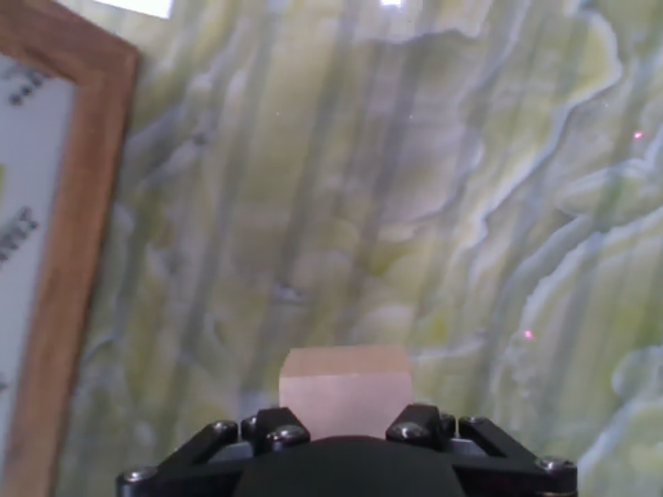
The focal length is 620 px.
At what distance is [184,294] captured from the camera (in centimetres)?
34.2

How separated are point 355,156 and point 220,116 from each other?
0.246 feet

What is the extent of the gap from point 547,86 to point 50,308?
0.280 meters

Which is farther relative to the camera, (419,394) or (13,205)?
(419,394)

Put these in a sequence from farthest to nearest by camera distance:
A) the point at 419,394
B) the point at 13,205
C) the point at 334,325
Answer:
1. the point at 334,325
2. the point at 419,394
3. the point at 13,205

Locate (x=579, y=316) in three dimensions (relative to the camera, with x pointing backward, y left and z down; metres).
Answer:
(-0.333, -0.134, 0.037)

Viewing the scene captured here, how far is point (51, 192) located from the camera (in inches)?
12.13

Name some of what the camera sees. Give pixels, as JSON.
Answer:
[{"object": "cube", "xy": [344, 391]}]

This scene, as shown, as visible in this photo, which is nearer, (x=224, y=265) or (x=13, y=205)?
(x=13, y=205)

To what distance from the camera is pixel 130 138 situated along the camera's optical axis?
0.337m

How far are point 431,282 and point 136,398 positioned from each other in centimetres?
17.2

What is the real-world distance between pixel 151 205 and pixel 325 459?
0.249 m

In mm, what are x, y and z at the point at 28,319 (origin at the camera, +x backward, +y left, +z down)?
(-313, 147, 35)

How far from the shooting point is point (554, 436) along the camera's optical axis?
0.337 m

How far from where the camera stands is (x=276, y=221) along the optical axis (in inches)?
13.26

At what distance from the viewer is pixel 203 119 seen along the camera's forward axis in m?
0.335

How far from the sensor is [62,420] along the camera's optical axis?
349mm

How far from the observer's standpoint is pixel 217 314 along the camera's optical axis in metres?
0.341
